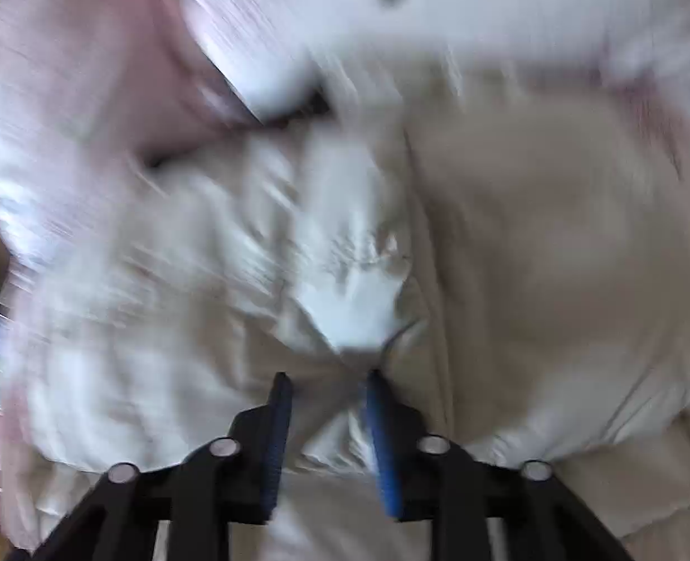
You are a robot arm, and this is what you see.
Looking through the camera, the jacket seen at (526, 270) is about 13.7 cm away.
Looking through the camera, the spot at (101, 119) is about 25.2 cm away.
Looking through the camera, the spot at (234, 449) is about 7.1 cm away.
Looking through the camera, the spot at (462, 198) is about 16.3 cm away.
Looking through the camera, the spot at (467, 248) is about 15.1 cm away.
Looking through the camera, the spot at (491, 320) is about 13.6 cm away.
